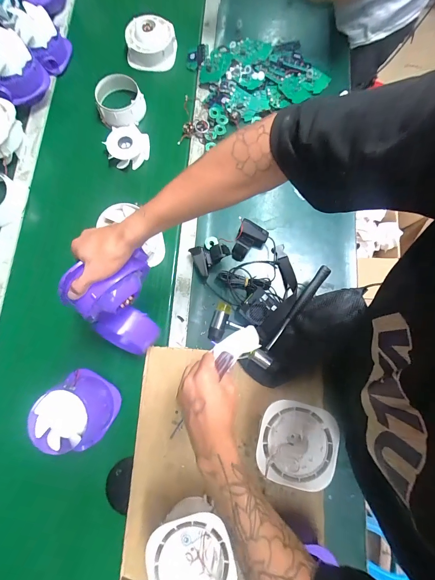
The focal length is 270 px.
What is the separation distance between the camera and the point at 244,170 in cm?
30.0

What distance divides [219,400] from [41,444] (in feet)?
1.308

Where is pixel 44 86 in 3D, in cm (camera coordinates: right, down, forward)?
(-44.4, -52.4, 69.7)

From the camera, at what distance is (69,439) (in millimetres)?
527

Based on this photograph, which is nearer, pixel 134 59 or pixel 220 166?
pixel 220 166

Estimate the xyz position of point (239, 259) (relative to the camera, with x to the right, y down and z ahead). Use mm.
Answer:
(54, -74, 663)

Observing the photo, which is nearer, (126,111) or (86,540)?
(126,111)

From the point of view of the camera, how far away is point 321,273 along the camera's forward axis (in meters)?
0.586

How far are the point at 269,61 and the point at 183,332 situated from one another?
78.0 centimetres

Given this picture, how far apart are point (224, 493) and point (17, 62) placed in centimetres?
96.5

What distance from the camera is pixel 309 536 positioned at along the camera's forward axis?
51.1 cm

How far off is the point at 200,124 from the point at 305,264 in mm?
455

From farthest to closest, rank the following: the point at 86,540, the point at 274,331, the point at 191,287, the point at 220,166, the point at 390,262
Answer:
the point at 390,262
the point at 86,540
the point at 191,287
the point at 274,331
the point at 220,166

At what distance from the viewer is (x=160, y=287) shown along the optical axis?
668 mm

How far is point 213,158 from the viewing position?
0.298 meters

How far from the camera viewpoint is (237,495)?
0.285 meters

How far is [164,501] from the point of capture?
550 mm

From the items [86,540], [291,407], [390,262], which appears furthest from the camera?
[390,262]

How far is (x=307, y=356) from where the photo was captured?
1.865ft

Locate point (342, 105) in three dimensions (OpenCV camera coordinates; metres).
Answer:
(0.110, -0.162, 0.238)

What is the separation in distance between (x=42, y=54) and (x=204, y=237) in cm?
67.8

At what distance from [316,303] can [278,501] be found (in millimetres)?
403
